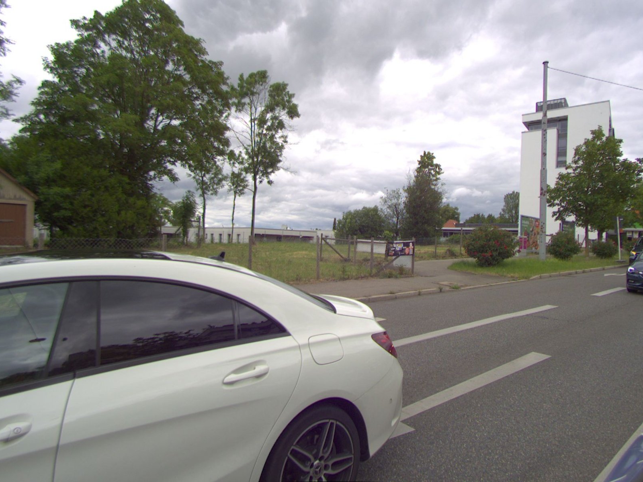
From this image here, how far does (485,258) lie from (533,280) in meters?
3.49

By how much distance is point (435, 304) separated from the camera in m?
8.96

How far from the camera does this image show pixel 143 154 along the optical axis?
2524 centimetres

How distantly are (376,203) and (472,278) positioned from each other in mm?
44036

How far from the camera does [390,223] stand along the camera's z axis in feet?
194

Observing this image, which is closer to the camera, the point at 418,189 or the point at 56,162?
the point at 56,162

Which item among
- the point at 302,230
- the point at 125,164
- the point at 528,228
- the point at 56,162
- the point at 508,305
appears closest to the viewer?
the point at 508,305

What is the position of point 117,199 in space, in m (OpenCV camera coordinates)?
(-11.41, -2.24, 22.68)

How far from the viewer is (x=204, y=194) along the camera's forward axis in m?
38.8

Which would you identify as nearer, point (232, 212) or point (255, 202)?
point (255, 202)

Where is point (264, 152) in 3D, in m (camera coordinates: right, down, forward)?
(-4.51, -6.71, 31.67)

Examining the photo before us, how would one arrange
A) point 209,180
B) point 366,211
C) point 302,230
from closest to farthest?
point 209,180
point 366,211
point 302,230

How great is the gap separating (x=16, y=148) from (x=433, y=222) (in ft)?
165

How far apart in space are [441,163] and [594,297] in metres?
57.4

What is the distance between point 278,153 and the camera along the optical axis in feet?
106

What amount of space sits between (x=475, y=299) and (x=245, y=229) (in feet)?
175

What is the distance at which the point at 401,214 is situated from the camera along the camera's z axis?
2289 inches

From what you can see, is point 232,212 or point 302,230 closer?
point 232,212

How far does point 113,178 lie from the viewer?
75.2 ft

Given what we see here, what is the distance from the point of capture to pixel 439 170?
64.4 meters

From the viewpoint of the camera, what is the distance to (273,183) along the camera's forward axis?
32.8 meters

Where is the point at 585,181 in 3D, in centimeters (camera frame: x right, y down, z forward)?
(1677, -363, 2477)

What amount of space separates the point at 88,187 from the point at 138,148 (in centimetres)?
411
